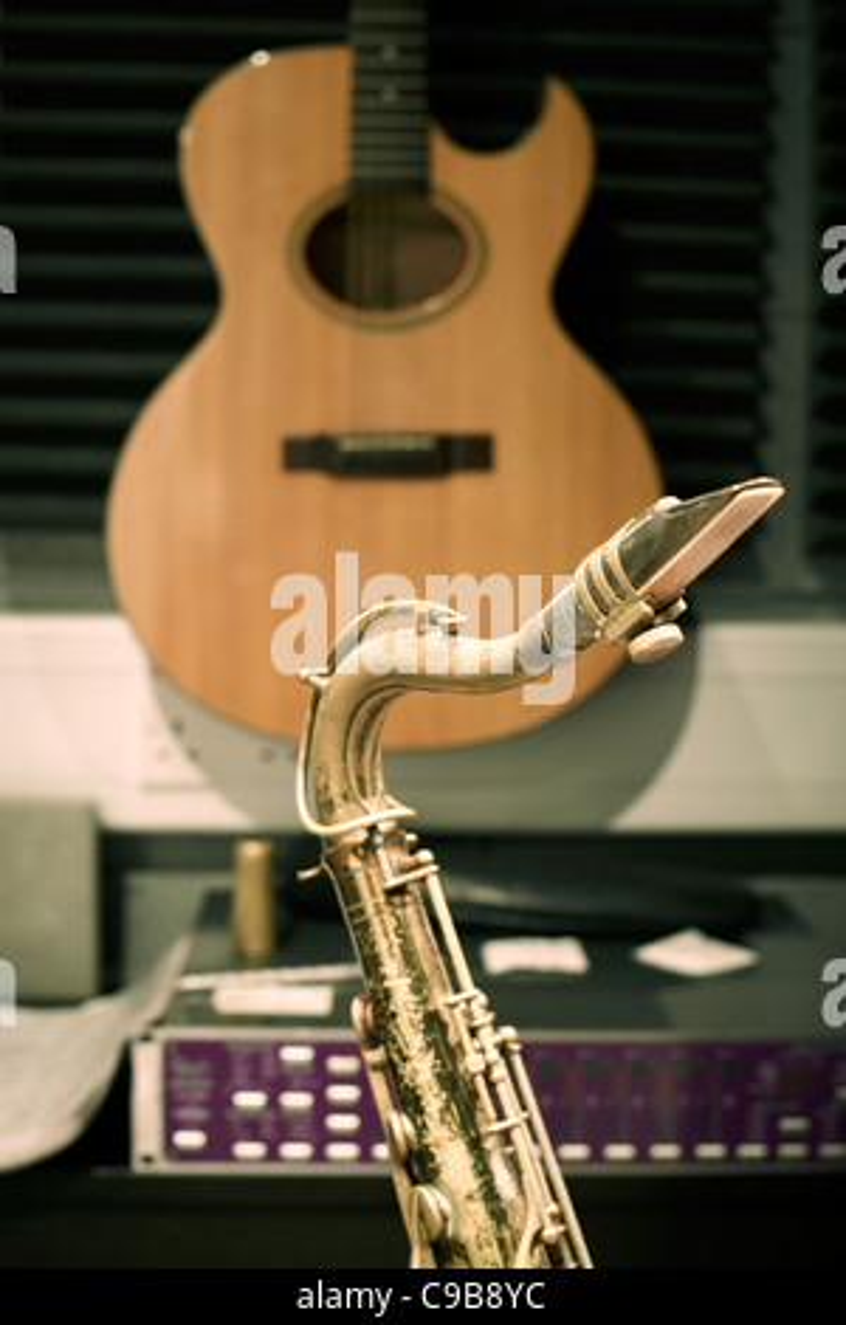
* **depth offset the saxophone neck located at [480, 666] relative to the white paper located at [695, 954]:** -0.45 m
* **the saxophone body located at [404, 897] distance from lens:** 1.02 m
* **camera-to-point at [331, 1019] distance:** 1.27 m
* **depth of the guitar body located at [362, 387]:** 1.45 m
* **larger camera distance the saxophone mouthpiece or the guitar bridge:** The guitar bridge
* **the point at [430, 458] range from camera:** 1.45 m
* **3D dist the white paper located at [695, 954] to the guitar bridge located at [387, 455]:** 0.44 m
